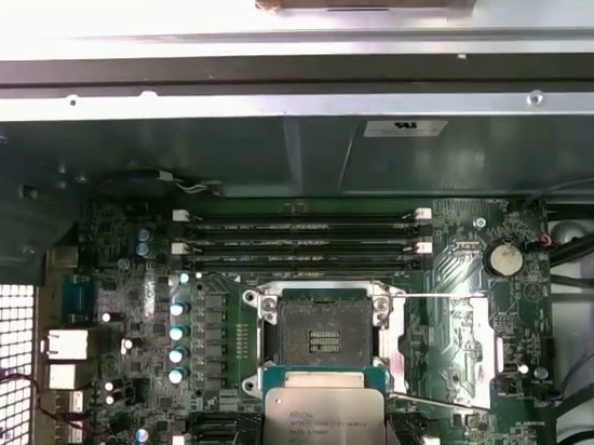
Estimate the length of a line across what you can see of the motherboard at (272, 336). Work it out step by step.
Actual span ≈ 28.0 cm
Edges: (89, 334), (551, 340)
Span in the image = √((551 - 89)² + (340 - 334)²) = 462 px
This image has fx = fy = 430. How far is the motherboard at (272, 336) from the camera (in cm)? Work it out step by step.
Distance = focal length · actual span / span in the image = 430 · 28.0 / 462 = 26.1 cm
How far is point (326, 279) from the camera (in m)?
0.27
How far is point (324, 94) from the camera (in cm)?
12.6
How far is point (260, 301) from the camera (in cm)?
26.8
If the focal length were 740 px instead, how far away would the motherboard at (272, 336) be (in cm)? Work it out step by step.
Distance = focal length · actual span / span in the image = 740 · 28.0 / 462 = 44.8 cm
